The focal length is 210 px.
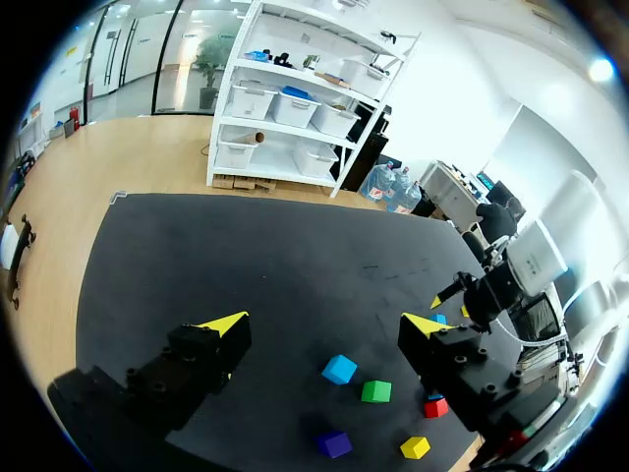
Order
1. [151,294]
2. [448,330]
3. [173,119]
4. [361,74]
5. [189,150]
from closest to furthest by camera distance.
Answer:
[448,330] → [151,294] → [361,74] → [189,150] → [173,119]

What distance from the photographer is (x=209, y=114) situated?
2223mm

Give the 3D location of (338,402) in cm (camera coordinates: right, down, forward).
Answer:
(2.0, 21.9, 21.6)

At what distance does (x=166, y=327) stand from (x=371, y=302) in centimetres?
33.5

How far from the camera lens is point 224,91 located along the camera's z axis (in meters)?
0.916

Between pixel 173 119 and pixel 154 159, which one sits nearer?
pixel 154 159

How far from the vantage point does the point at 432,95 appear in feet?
5.477

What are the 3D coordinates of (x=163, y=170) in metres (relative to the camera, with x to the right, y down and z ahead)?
(-1.340, -0.584, 1.273)

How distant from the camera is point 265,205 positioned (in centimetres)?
41.5

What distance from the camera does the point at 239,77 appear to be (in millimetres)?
1175

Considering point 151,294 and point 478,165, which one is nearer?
point 151,294

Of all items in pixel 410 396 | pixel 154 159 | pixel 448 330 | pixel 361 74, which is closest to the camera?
pixel 448 330

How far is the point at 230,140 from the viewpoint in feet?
4.109

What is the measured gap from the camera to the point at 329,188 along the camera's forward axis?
199.7cm

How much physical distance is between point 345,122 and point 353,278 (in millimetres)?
1389

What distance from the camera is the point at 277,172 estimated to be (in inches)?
60.60

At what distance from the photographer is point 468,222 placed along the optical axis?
8.154 feet

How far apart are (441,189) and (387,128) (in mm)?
1470

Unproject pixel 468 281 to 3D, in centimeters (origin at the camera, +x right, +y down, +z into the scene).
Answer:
(25.1, 7.2, 29.2)

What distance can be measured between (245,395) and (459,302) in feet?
1.819

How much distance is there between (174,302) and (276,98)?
1.435 m

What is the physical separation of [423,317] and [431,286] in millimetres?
111

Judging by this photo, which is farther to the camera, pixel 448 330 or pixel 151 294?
pixel 151 294
